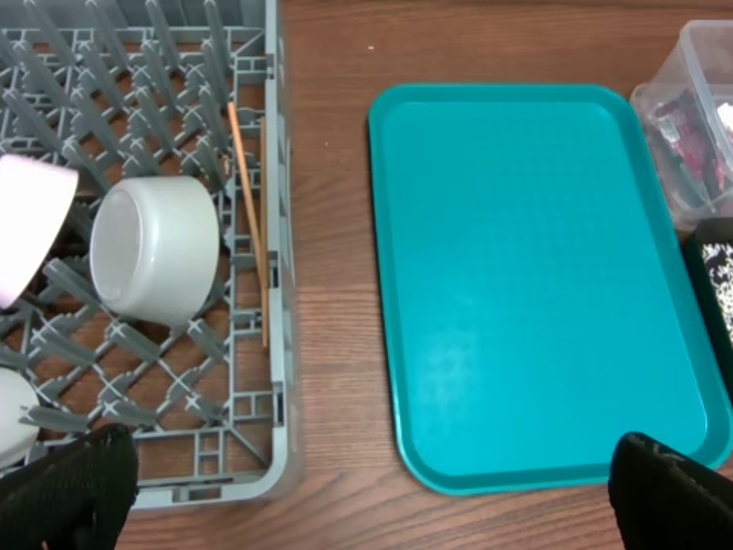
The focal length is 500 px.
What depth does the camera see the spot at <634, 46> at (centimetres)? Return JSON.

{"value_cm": 60.5}

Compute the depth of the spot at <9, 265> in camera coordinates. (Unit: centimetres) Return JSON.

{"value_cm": 33.9}

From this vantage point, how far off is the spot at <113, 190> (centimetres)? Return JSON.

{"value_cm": 35.9}

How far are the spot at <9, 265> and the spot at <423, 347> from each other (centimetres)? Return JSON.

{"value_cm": 32.0}

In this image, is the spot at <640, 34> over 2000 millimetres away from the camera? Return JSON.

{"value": false}

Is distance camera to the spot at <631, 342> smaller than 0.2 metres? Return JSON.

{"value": false}

